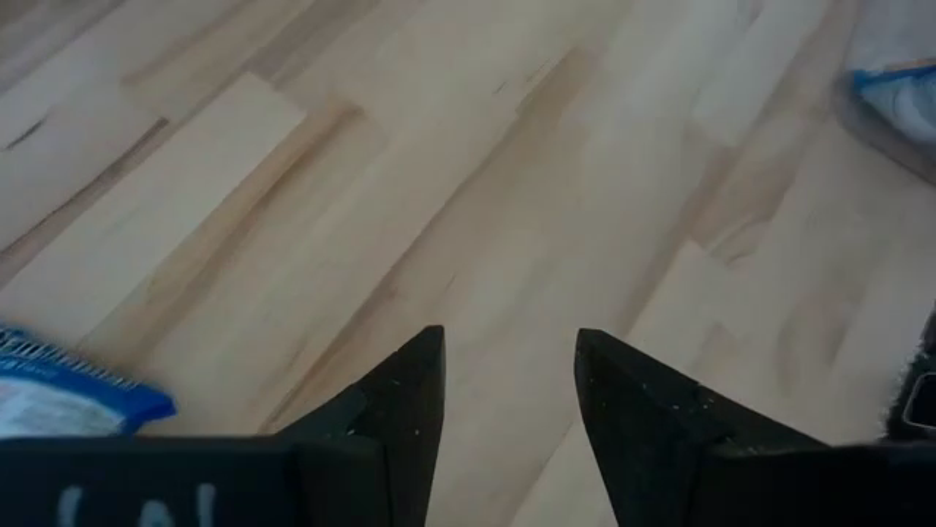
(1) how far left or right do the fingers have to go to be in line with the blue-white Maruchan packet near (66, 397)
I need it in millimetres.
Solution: 183 mm to the left, more or less.
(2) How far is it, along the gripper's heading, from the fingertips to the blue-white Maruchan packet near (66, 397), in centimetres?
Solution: Around 7.1 cm forward.
